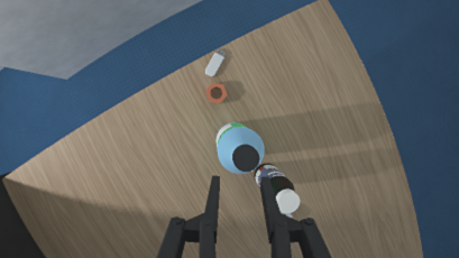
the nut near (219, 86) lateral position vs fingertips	Left: 2.5 centimetres
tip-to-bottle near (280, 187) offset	Right: 6.1 centimetres, then down: 10.6 centimetres, then forward: 13.0 centimetres
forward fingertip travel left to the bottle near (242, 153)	10.5 centimetres
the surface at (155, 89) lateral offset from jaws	Left: 13.9 centimetres
